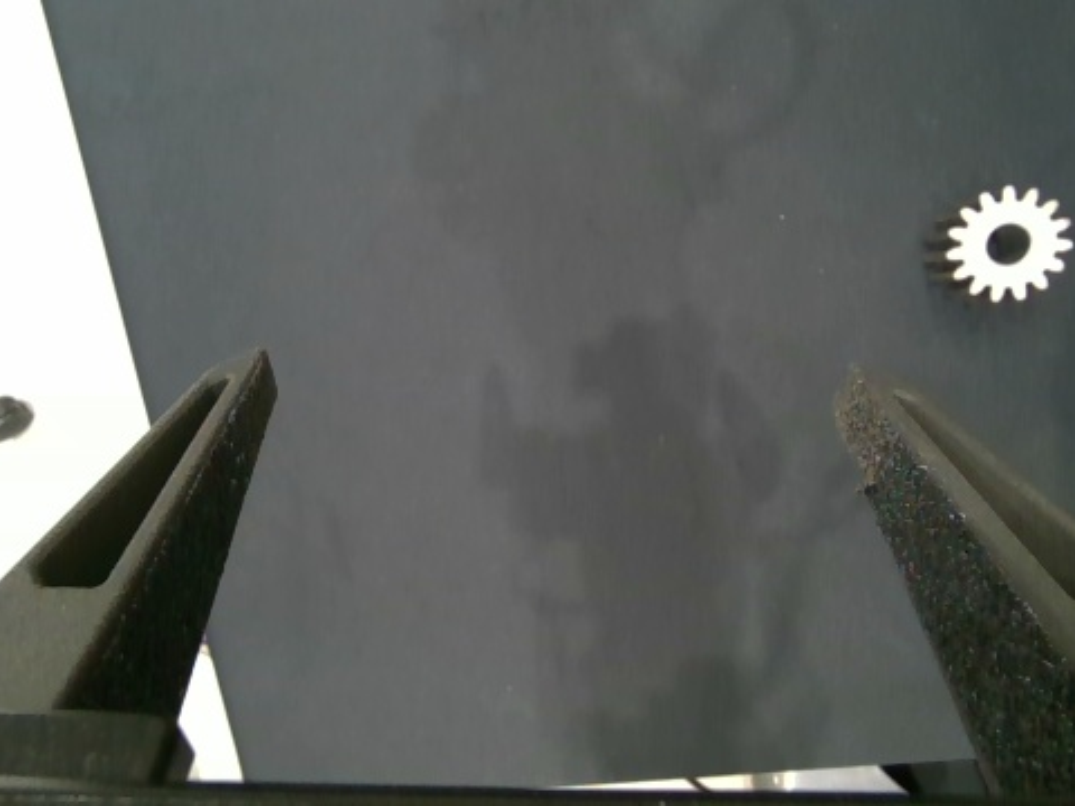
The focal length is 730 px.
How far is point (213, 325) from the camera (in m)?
0.368
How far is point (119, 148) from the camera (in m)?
0.365
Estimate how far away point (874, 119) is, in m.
0.299
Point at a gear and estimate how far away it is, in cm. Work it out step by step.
Location: (1004, 216)
Endpoints: (973, 209), (1047, 284)
Apparent span = √((1047 - 973)² + (284 - 209)²) = 105 px
Actual span ≈ 4.0 cm
Distance from the camera = focal length × actual span / apparent span = 730 × 4.0 / 105 = 27.8 cm
